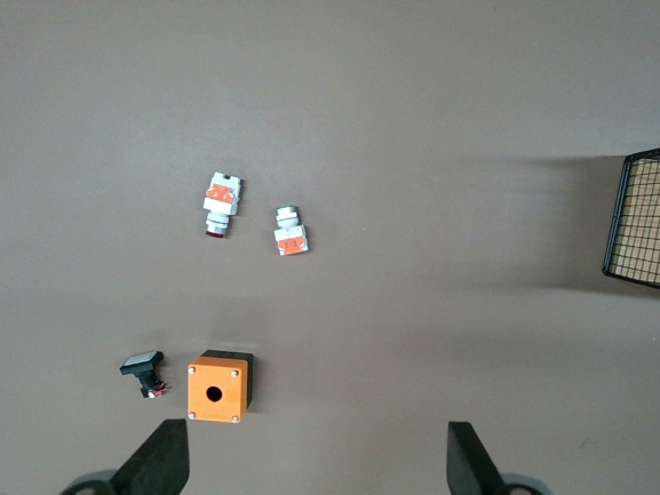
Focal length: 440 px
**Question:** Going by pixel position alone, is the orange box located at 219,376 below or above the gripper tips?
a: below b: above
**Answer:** b

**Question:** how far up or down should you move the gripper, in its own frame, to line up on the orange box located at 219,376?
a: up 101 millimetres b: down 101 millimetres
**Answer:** b

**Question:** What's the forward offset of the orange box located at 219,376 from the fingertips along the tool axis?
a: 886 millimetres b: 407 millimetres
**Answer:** b

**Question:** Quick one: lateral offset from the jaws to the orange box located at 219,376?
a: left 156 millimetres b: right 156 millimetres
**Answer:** a

